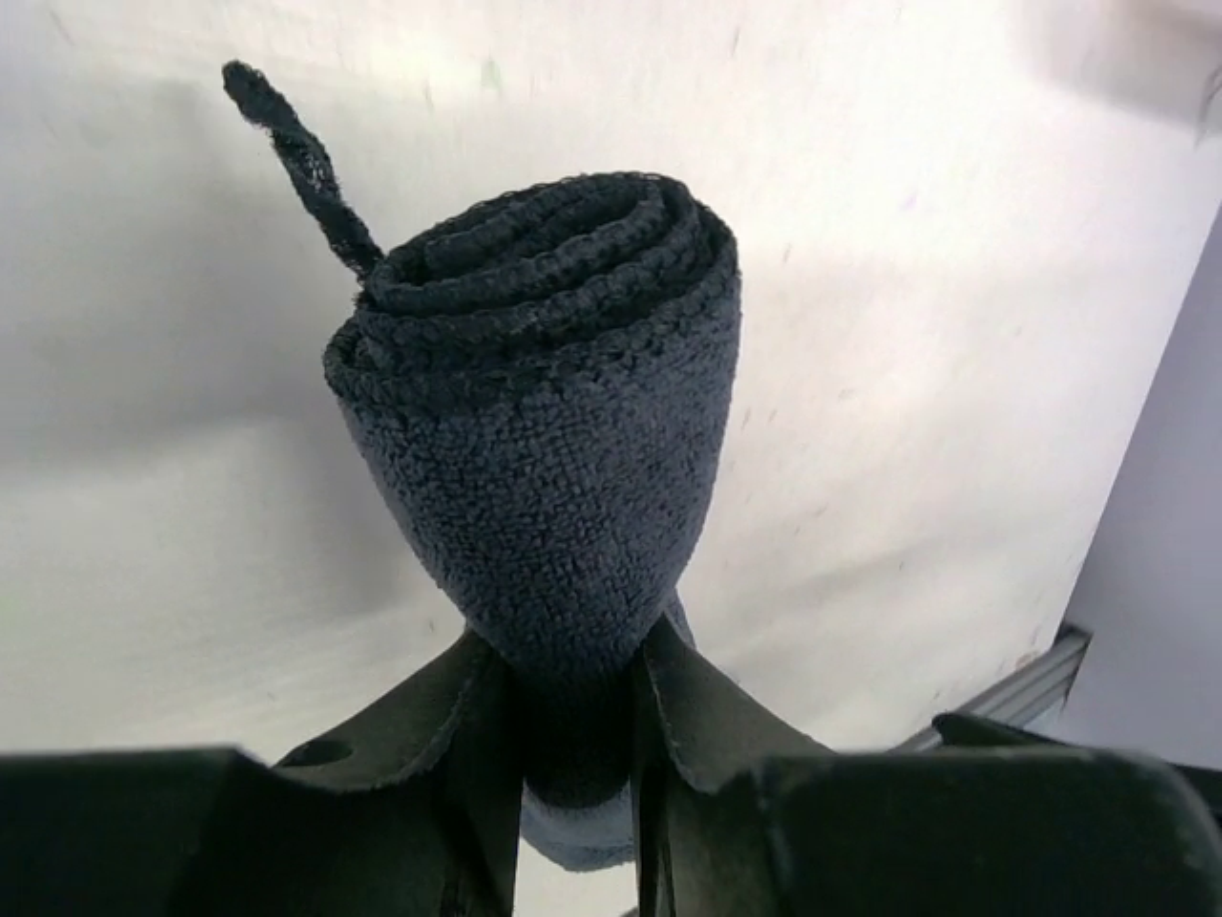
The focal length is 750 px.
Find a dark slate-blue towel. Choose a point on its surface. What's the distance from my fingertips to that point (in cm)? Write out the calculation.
Where the fingertips would meet: pixel (582, 587), depth ≈ 14.8 cm
Dark slate-blue towel: pixel (531, 358), depth ≈ 8.0 cm
Ahead = object depth - fingertip depth = 8.0 - 14.8 = -6.8 cm
Right of the fingertips ≈ -0.2 cm
Down from the fingertips ≈ -3.6 cm
Distance = √(ahead² + right² + down²) = √((-6.8)² + (-0.2)² + (-3.6)²) = 7.7 cm
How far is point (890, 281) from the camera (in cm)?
32.5
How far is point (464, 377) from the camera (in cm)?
7.9
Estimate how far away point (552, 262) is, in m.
0.085
